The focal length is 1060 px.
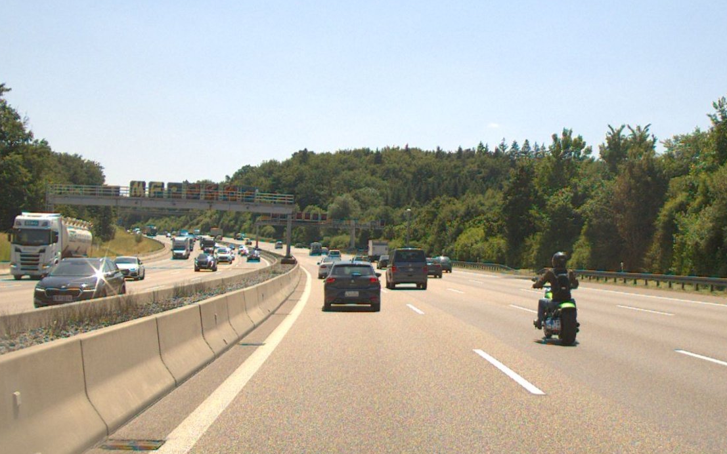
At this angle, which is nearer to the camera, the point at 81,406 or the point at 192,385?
the point at 81,406

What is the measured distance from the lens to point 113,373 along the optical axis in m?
10.0

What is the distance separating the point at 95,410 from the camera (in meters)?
8.91

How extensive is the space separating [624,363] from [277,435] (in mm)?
7749

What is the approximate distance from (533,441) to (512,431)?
1.85ft

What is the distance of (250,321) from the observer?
73.1ft

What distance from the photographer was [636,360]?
15996 mm

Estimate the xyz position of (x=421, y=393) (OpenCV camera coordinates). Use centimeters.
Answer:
(66, 180, 1195)

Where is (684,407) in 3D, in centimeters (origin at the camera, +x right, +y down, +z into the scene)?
(335, 179, 1093)

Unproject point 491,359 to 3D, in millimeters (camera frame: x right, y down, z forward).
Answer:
(1953, 1925, 16128)

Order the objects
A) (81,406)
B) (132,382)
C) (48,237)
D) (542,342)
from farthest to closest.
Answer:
(48,237)
(542,342)
(132,382)
(81,406)

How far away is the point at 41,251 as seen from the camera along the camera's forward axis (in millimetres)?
65627

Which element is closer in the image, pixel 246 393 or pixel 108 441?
pixel 108 441

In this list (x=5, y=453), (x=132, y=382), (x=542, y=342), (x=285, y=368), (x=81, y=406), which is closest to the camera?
(x=5, y=453)

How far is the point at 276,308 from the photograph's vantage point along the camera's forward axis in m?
30.6

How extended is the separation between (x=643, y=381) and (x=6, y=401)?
28.4 ft

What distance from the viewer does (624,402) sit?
11277 mm

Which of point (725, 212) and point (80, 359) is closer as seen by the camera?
point (80, 359)

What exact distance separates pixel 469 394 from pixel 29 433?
228 inches

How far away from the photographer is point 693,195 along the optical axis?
7378cm

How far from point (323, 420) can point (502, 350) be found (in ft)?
26.4

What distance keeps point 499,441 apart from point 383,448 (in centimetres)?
103

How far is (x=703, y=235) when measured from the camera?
64.2m
